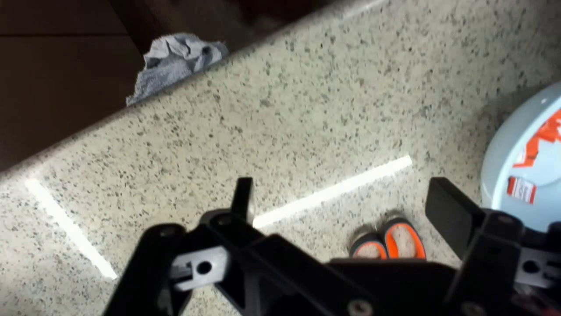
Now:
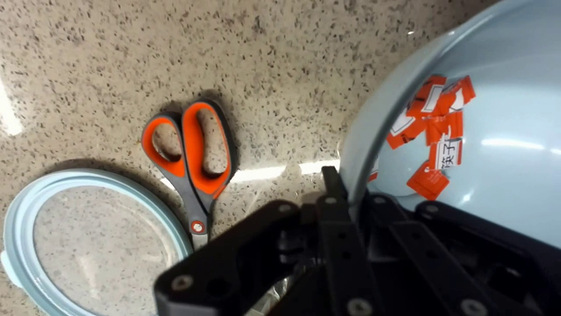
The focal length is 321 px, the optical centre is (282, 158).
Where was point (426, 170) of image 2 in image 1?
out of view
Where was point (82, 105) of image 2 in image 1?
hidden
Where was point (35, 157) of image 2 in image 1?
hidden
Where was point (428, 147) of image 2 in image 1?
out of view
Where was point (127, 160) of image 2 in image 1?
hidden
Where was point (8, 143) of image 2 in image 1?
hidden
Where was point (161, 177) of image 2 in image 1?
hidden
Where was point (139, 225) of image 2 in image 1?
out of view
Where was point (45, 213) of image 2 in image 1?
out of view
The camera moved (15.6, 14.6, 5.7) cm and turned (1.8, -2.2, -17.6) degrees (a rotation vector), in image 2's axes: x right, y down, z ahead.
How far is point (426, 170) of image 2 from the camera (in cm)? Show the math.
Match in image 1: out of view, so can't triangulate
Depth ≈ 19.9 cm
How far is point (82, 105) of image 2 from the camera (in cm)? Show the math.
Match in image 1: hidden, so can't triangulate
Depth ≈ 27.0 cm
